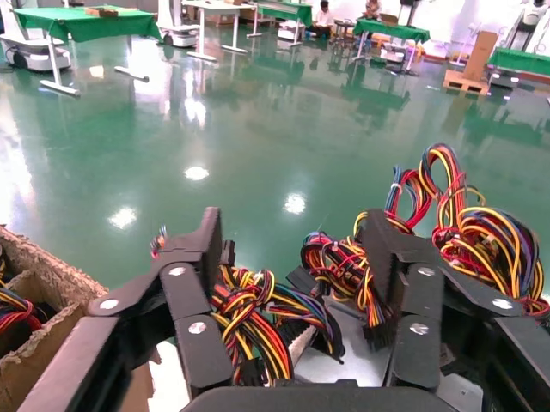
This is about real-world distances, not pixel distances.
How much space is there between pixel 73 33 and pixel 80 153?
1.249 meters

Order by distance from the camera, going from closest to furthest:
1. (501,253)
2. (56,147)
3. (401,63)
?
(501,253) → (56,147) → (401,63)

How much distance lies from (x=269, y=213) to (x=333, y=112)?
6.628 feet

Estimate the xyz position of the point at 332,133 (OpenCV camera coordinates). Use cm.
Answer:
(52.8, -67.2, 349.3)

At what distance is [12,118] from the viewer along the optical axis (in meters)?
2.937

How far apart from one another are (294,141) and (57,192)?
73.27 inches

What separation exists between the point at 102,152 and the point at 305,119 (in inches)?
74.78

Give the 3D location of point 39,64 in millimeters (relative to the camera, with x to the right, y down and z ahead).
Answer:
(-2407, -1448, 3793)

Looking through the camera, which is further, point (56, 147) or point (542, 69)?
point (542, 69)

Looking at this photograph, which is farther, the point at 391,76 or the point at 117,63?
the point at 391,76

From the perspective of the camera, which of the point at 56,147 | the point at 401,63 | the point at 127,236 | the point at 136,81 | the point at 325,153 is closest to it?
the point at 127,236

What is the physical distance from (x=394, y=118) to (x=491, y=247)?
400.5 cm

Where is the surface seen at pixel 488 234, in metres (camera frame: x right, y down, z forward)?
(0.154, 0.021, 0.270)

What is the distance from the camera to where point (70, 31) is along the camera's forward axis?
3.103 meters

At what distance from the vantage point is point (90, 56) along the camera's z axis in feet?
15.398

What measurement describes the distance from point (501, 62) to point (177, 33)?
4.754m

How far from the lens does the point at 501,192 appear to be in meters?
2.976

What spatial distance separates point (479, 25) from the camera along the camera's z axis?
6403 mm

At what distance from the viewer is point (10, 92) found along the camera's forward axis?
11.109 ft

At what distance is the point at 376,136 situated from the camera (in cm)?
356.2

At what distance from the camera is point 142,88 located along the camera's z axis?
3.896 meters

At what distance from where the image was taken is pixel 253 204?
2.370 meters

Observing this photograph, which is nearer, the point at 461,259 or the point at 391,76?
the point at 461,259
